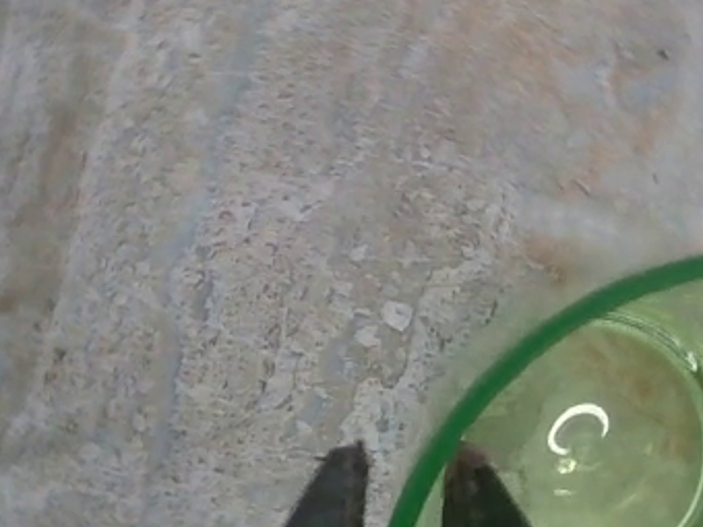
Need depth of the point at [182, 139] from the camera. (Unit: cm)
17.2 cm
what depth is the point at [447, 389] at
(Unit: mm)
170 mm
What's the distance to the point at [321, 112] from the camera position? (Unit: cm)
17.0 cm
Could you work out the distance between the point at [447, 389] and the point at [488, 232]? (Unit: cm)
3.4 cm
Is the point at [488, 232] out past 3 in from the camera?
Yes
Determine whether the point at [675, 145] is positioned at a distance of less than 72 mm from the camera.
No
